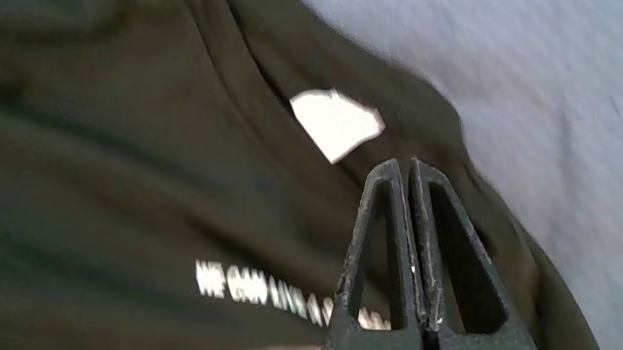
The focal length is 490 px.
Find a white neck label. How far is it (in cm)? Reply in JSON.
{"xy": [335, 122], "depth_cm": 21.3}
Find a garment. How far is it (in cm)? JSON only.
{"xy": [65, 168], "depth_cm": 19.5}
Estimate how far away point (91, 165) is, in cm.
19.5
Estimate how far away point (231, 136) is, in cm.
21.5
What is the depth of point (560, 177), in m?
0.232
